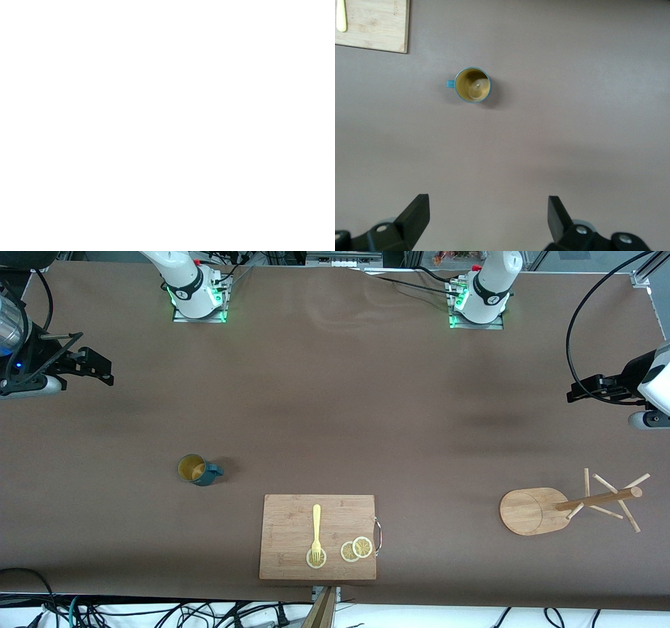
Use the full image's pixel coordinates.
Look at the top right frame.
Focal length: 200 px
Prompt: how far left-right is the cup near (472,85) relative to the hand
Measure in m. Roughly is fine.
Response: Left: 0.07m.

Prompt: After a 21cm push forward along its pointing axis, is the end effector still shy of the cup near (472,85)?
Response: Yes.

